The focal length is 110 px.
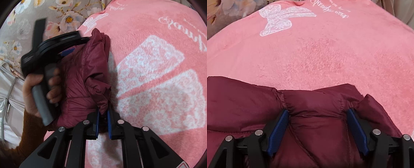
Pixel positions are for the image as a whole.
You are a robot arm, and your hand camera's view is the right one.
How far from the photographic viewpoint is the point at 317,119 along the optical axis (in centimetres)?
12.7

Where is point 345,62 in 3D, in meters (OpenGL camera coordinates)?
(0.066, 0.041, -0.202)

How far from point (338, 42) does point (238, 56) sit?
265mm

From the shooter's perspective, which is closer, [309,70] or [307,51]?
[309,70]

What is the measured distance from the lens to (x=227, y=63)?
24.8 centimetres

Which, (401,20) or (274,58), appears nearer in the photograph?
(274,58)

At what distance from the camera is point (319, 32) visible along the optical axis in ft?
0.897

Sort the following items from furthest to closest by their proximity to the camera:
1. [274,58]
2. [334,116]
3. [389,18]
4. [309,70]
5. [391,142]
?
1. [389,18]
2. [274,58]
3. [309,70]
4. [334,116]
5. [391,142]

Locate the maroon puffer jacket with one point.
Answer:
(313, 126)

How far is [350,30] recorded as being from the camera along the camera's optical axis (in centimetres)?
27.3

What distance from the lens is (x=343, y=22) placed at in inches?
11.97

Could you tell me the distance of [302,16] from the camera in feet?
1.153

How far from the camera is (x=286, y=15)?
365mm

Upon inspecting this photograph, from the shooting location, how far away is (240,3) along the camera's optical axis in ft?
1.085

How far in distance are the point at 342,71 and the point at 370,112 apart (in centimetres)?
10.0

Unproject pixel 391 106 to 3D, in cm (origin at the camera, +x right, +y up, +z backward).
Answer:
(12.7, -3.7, -14.1)

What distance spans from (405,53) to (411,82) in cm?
10.2

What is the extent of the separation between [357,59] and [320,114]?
14.1 centimetres
